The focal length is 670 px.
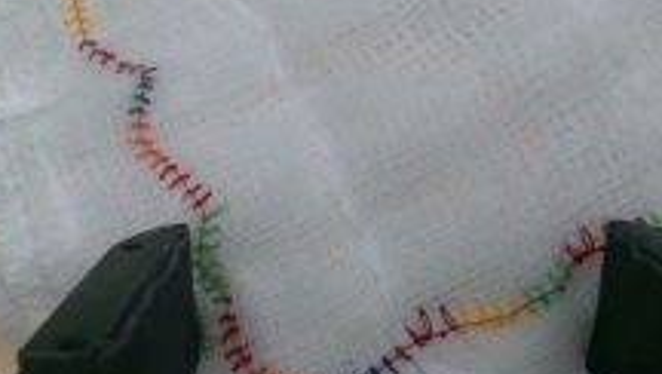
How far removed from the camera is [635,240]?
0.257 feet

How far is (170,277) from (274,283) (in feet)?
0.05

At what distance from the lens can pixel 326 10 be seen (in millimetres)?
116

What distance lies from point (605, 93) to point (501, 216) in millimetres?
25

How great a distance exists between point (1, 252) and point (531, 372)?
75 millimetres

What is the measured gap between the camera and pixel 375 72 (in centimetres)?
10.2

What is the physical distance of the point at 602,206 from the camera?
92mm

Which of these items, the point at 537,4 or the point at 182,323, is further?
the point at 537,4

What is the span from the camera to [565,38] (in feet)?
0.33

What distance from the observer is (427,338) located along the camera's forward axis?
86 millimetres

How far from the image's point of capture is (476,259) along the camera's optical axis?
0.296ft

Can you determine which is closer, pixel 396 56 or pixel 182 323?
pixel 182 323

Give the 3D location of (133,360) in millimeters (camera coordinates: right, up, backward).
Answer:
(-20, -18, -67)

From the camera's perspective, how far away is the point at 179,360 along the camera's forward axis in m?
0.08

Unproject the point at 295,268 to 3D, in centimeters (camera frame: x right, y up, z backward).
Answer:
(-0.5, -1.1, -9.0)

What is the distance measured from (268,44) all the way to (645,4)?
0.195 ft

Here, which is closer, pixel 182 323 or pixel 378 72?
pixel 182 323

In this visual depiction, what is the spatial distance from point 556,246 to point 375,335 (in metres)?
0.03

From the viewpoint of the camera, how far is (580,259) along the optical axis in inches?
3.54

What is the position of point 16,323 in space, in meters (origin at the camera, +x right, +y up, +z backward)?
(-0.044, -0.019, -0.092)
